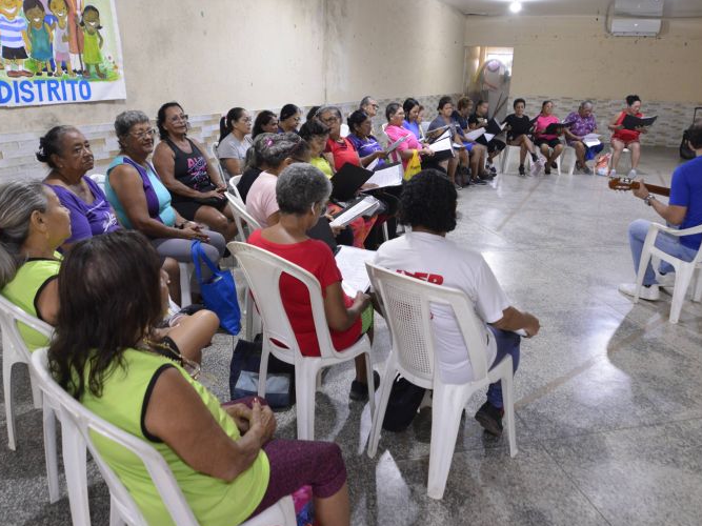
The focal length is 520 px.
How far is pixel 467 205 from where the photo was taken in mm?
5929

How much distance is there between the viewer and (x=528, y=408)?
7.33ft

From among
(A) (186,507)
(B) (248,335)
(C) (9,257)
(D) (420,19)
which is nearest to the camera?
(A) (186,507)

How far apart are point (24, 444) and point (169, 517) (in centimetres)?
127

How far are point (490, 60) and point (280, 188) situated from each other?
1248 cm

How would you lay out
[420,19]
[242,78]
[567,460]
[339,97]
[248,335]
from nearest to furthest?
[567,460], [248,335], [242,78], [339,97], [420,19]

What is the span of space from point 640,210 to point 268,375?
524cm

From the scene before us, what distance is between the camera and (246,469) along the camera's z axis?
1.12 m

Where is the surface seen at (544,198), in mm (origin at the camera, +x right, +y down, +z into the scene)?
(2408, -804, 6390)

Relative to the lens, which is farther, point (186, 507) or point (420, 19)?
point (420, 19)

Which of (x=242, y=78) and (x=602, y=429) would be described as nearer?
(x=602, y=429)

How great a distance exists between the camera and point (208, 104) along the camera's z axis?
14.7 feet

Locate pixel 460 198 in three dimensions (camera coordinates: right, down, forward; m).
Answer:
(1.33, -0.79, 6.28)

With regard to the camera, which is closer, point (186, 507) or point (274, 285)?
point (186, 507)

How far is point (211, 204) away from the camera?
3.63 meters

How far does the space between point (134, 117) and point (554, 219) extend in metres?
4.21

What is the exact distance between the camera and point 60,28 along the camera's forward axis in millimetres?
3158

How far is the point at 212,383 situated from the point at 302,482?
122 centimetres

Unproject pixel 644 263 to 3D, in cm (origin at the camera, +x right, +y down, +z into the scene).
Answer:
(187, 0, 326)

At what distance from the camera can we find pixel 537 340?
9.29 feet

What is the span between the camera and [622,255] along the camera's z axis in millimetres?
4272

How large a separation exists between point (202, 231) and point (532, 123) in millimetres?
6626

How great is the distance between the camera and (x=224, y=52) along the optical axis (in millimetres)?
4566
